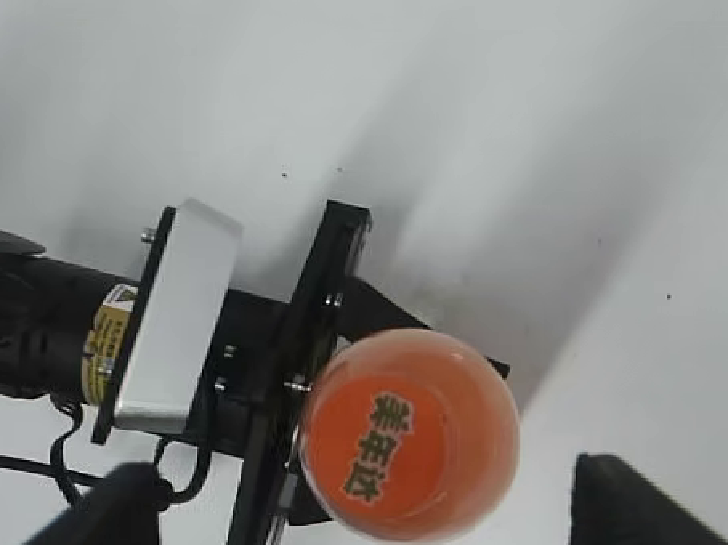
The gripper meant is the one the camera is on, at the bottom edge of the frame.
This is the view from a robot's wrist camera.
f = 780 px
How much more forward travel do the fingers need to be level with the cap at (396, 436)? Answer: 3 cm
